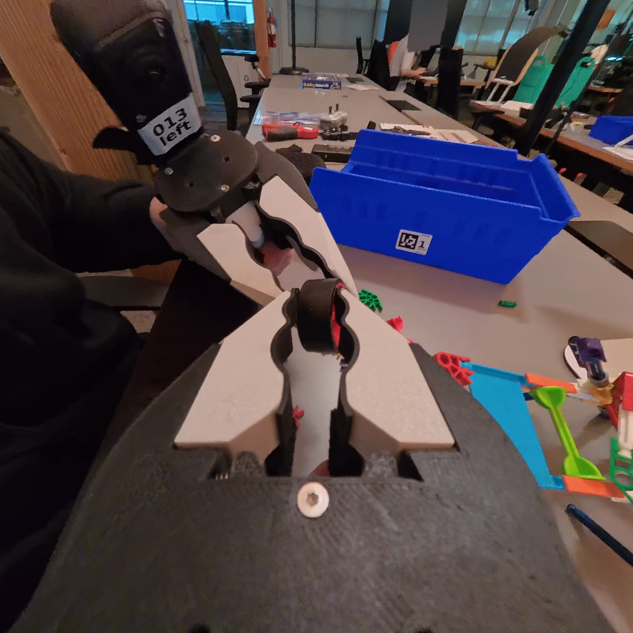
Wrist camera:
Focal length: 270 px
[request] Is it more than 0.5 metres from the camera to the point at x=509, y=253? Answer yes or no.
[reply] No.
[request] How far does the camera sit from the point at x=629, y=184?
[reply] About 1.48 metres.
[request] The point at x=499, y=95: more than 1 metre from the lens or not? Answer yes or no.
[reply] Yes.
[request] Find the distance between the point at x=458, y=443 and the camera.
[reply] About 0.06 metres.
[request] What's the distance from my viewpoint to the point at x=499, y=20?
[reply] About 4.93 metres.
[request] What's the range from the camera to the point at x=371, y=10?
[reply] About 5.00 metres.
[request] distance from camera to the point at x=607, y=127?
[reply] About 1.58 metres.
